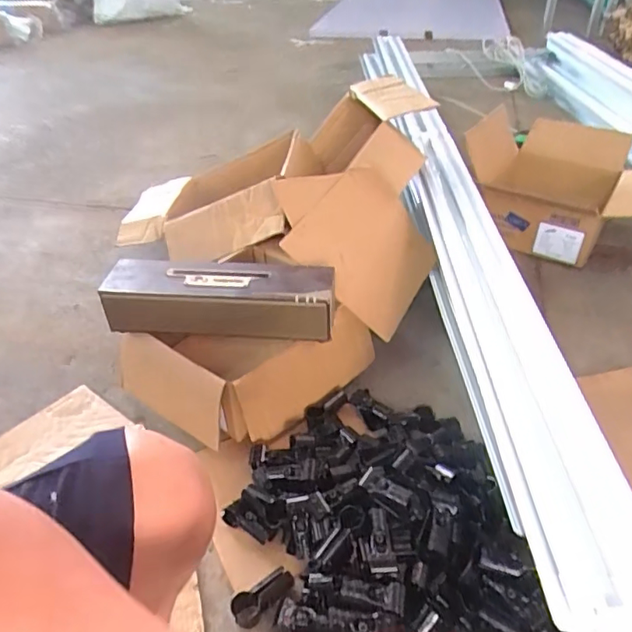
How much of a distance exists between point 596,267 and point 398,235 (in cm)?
51.4

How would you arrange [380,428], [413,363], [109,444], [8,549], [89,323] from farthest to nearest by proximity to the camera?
1. [89,323]
2. [413,363]
3. [380,428]
4. [109,444]
5. [8,549]

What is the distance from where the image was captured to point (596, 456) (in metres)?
0.728

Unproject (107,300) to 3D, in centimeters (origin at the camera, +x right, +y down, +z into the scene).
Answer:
(-34.8, -2.7, 90.5)

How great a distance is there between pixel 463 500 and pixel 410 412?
20.3 centimetres

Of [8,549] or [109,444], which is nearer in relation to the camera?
[8,549]

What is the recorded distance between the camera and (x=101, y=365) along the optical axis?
107.1 cm

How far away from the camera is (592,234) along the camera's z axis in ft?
4.180

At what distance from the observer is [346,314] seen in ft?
3.149

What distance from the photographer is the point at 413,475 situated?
0.754 metres

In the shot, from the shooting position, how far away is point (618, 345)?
1.134 meters

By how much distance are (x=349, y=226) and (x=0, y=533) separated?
0.978m

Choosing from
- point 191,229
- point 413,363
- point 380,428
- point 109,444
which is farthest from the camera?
point 191,229

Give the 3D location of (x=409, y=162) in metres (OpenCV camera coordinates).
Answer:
(0.217, -0.359, 1.263)

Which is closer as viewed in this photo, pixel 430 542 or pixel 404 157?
pixel 430 542

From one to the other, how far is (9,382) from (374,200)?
84.1 cm

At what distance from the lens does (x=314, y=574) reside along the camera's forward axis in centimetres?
68.4

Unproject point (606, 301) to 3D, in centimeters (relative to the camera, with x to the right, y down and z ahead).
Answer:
(66.5, -3.3, 123.8)

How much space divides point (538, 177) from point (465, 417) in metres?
0.957

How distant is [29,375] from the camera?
3.448 ft

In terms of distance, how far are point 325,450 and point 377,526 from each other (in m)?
0.168

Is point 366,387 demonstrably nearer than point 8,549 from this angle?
No

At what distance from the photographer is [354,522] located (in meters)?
0.706
